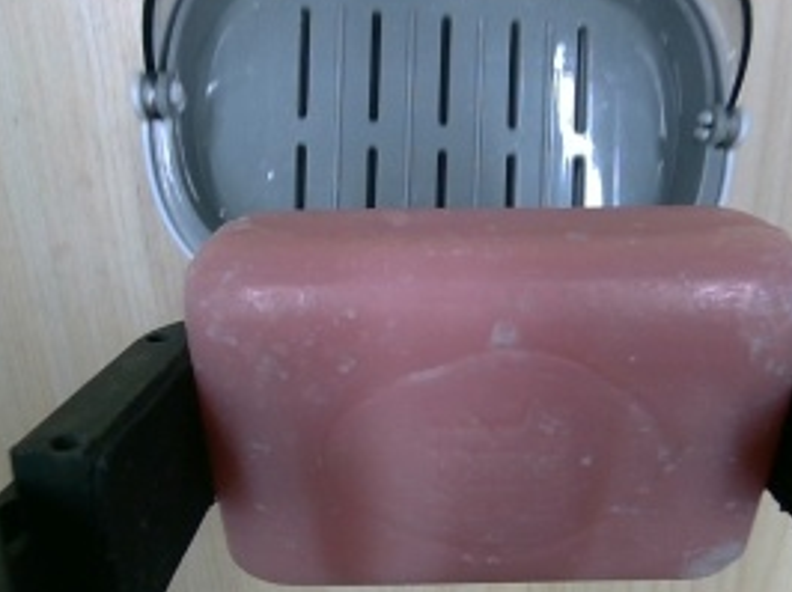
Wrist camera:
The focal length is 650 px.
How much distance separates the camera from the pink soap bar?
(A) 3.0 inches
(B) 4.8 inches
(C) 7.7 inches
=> A
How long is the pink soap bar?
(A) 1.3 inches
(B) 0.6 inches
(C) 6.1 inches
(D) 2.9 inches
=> D
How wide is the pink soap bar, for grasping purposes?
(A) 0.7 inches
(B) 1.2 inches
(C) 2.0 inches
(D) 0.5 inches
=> C
